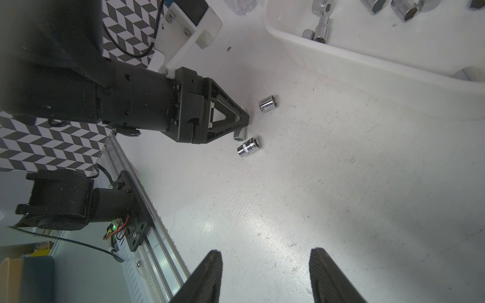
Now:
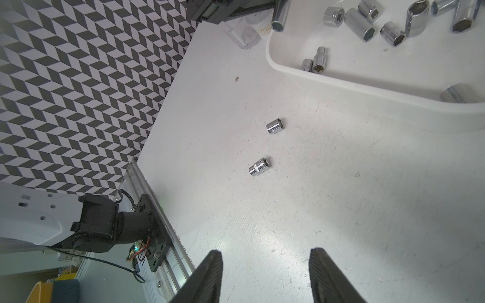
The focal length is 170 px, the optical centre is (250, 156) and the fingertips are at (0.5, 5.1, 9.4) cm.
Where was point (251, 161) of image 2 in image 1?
[241, 140]
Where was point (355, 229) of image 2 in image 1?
[344, 216]
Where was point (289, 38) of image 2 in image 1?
[289, 4]
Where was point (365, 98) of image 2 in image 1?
[370, 72]
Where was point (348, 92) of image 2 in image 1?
[352, 66]
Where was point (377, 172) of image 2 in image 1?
[373, 158]
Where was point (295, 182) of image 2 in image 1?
[286, 165]
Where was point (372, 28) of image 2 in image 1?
out of view
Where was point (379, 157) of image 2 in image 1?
[376, 143]
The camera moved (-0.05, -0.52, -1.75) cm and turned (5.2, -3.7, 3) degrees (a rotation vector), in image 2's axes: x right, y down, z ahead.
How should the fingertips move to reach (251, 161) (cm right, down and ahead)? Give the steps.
Match in image 1: (241, 140)
Lens distortion: small
Corrected for the turn = (241, 140) rotated by (-5.2, 3.7, -3) degrees = (252, 156)
Parallax in y = 156 - 161 = -5 px, too small to triangulate
Estimated depth ≈ 26.5 cm
Right of the camera ≈ 0.3 cm
Down from the camera ≈ 0.7 cm
Offset = (right, down, depth) - fingertips = (0.3, 0.7, 26.5) - (0.5, 5.1, 9.4) = (-0.2, -4.4, 17.1) cm
Would closing now pinch that exact spot? no
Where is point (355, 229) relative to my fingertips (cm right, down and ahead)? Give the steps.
Match in image 1: (344, 216)
Lens distortion: small
Corrected for the turn = (344, 216) rotated by (-5.2, 3.7, -3) degrees = (366, 231)
Parallax in x = 366 - 355 = 11 px
Pixels from centre = 366 - 250 = 116 px
Depth = (focal length × move right - pixels from centre × move ahead) / parallax = (170 × (-0.05) - 116 × (-1.75)) / 11 = (-8.5 - (-203)) / 11 = 194.5 / 11 = 17.7 cm
Right of the camera ≈ 10.9 cm
Down from the camera ≈ 7.0 cm
Offset = (right, down, depth) - fingertips = (10.9, 7.0, 17.7) - (0.5, 5.1, 9.4) = (10.4, 1.9, 8.3) cm
Would closing now pinch that exact spot? no
